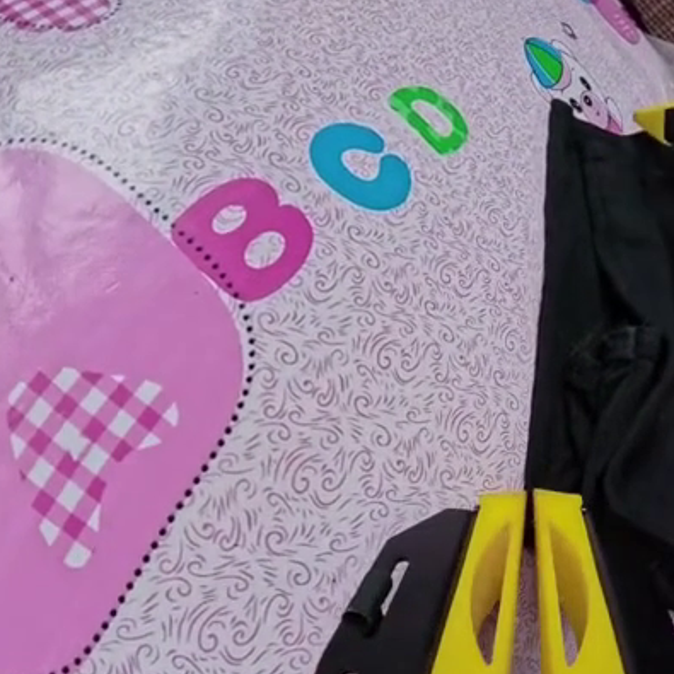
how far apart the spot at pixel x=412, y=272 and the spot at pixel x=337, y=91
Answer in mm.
I'd say 113 millimetres.
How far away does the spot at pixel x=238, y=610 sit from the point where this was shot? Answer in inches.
About 5.8 inches from the camera.
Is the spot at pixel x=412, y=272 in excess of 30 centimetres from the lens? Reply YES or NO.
NO.
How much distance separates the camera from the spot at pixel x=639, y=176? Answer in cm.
Roughly 35.7 centimetres from the viewpoint.
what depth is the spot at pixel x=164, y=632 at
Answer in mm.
137 millimetres or so.
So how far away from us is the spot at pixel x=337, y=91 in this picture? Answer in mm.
257 millimetres, roughly.
